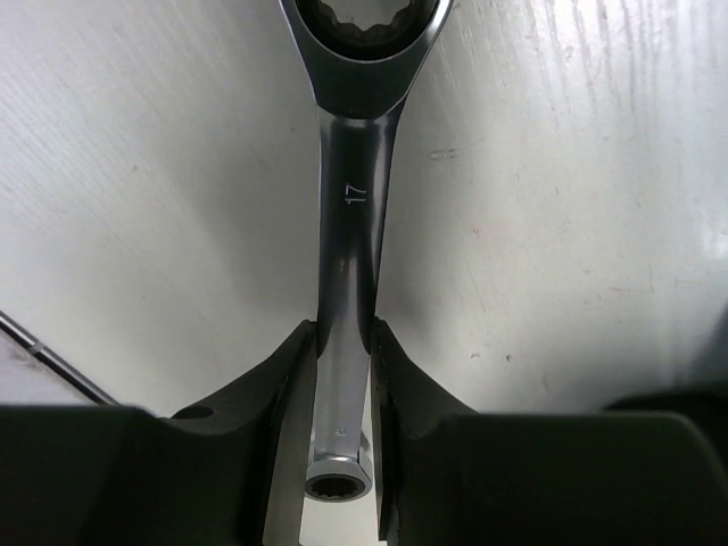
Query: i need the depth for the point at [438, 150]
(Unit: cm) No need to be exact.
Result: 11 cm
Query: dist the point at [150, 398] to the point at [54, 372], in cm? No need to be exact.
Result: 5 cm
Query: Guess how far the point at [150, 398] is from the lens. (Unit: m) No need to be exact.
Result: 0.23 m
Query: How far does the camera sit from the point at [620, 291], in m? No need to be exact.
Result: 0.13 m
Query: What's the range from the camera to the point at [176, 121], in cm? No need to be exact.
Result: 12 cm
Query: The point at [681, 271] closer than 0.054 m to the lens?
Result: No
